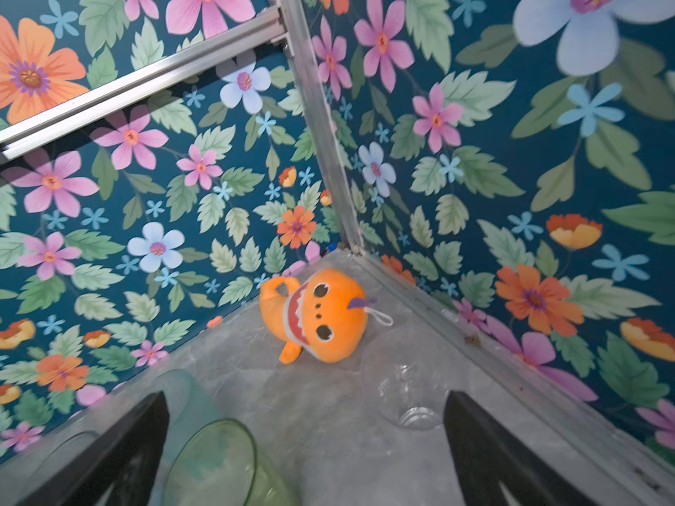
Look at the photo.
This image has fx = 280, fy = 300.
right shift needed to reach the orange plush fish seen at (x=317, y=318)? Yes or no? Yes
How far is it, along the gripper's heading, from the fingertips to the orange plush fish seen at (x=317, y=318)? Estimated 23.8 cm.
